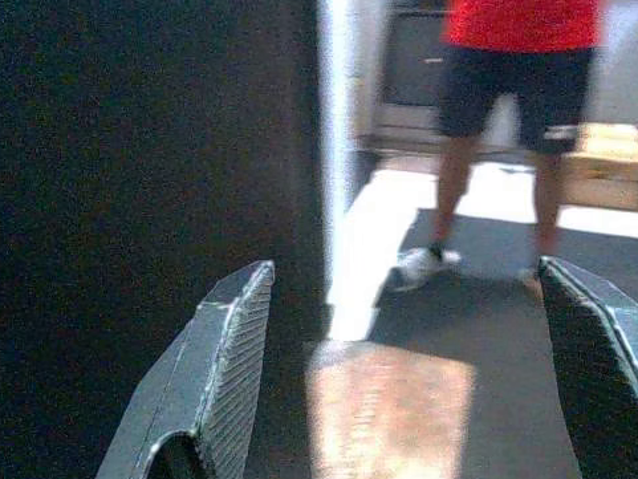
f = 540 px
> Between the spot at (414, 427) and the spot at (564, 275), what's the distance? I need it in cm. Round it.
114 centimeters
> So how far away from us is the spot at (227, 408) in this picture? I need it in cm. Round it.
8 centimeters
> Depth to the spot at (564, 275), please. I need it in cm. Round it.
10 centimeters
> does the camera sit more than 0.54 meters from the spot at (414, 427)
Yes
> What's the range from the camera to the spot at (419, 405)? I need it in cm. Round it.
120 centimeters
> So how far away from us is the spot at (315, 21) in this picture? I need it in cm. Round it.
104 centimeters
